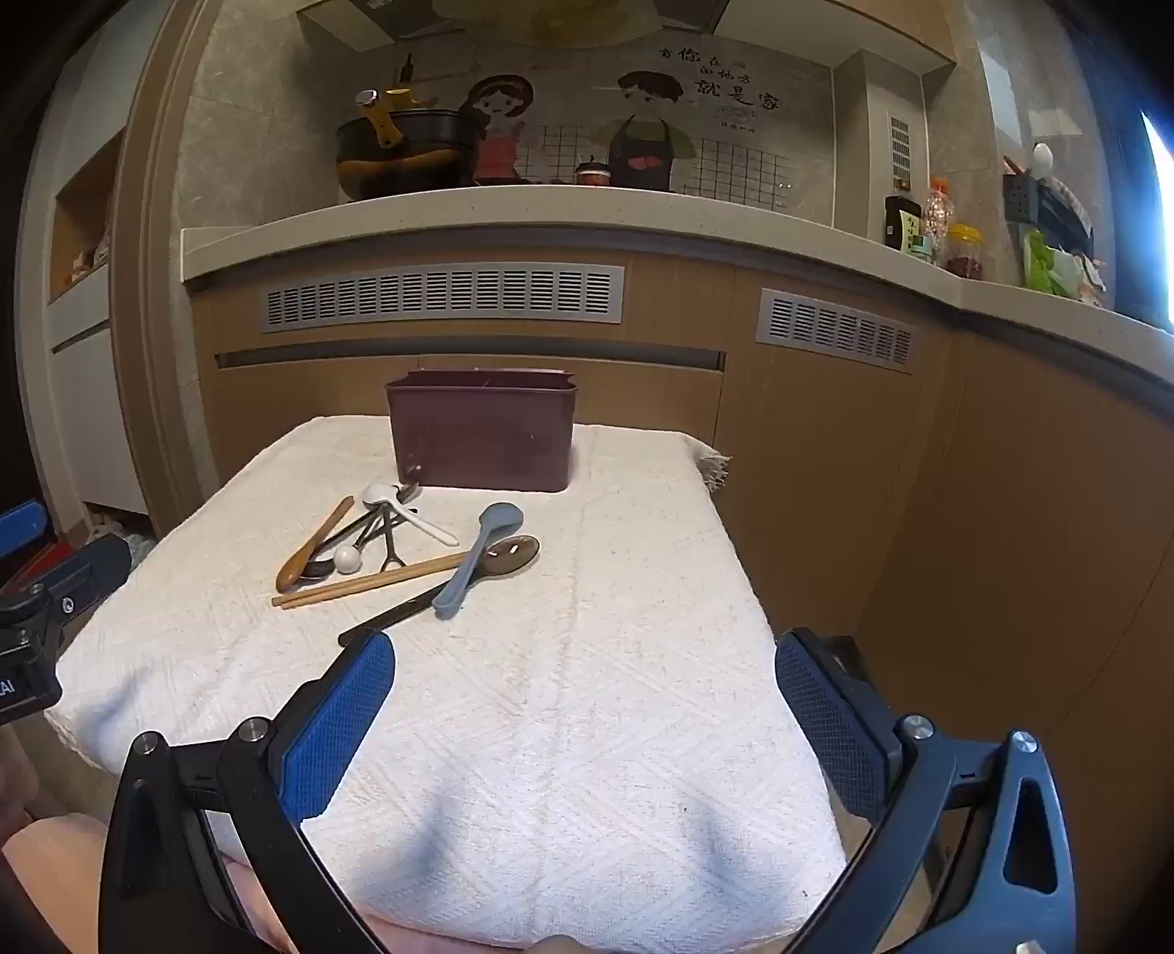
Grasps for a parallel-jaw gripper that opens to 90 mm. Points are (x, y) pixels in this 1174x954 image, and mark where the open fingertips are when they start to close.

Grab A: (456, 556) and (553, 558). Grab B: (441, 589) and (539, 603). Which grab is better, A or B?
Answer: A

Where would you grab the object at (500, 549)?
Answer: [[460, 554], [549, 566]]

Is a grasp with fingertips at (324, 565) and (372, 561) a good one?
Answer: Yes

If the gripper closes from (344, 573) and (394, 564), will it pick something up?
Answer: No

